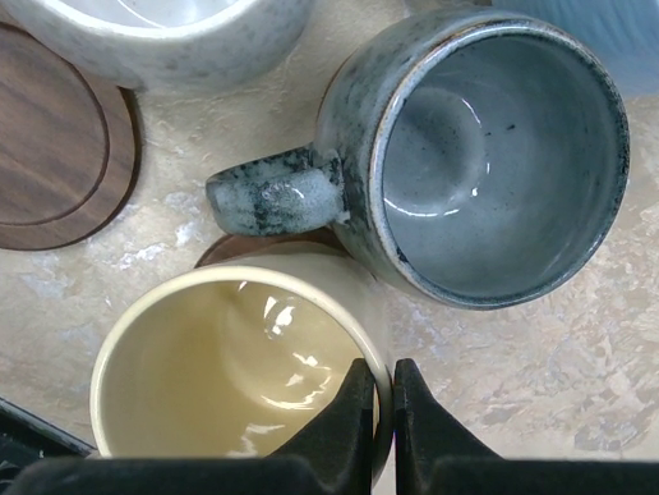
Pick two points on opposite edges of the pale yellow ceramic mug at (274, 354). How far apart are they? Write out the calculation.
True size ≈ 7.4 cm
Opposite edges: (105, 341), (389, 364)
Size in pixels = √((389 − 105)² + (364 − 341)²) = 285 px
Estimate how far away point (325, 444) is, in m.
0.084
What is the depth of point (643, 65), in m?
0.159
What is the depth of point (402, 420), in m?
0.097
